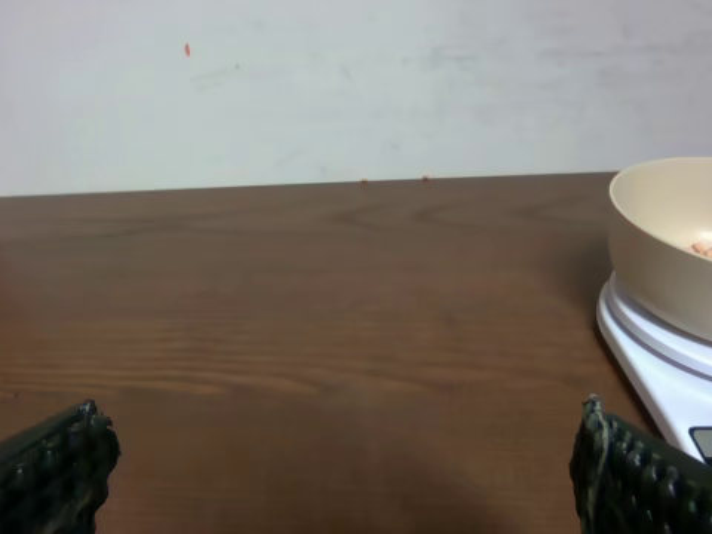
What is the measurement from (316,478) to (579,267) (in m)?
0.30

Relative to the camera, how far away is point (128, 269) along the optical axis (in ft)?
1.50

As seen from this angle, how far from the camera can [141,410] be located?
309 mm

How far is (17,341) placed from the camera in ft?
1.22

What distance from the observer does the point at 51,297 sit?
1.380 ft

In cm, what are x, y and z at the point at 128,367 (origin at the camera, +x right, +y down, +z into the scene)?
(-16.4, 7.2, 34.3)

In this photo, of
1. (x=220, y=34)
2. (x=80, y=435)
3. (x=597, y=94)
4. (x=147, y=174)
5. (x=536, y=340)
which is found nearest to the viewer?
(x=80, y=435)

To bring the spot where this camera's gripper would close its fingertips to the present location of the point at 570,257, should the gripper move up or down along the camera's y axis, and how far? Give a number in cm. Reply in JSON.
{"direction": "up", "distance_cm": 4.3}

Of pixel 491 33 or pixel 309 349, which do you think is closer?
pixel 309 349

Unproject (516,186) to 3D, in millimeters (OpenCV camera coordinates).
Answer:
(192, -97, 579)

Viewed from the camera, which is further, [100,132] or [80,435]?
[100,132]

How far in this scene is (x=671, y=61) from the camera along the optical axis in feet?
1.76

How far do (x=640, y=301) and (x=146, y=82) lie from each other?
534 millimetres

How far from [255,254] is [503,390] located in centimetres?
26.8

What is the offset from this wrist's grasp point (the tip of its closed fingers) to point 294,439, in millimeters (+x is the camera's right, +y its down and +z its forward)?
(-34, 69, 191)

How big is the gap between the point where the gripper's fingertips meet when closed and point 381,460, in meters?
0.19

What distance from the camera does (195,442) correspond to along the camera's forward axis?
286 millimetres

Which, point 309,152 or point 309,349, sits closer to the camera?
point 309,349

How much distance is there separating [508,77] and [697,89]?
22.0 centimetres

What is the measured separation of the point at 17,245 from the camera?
508mm

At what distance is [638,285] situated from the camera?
28.9cm

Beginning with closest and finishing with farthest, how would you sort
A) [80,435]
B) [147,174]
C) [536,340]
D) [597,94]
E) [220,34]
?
[80,435], [536,340], [220,34], [597,94], [147,174]

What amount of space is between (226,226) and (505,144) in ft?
1.12

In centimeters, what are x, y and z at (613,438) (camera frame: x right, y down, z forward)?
(4.4, 3.0, 8.3)

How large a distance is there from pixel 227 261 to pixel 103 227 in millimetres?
180

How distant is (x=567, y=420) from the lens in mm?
289

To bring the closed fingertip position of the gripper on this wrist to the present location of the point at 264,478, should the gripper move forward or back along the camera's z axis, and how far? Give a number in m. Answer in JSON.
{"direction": "forward", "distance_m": 0.169}
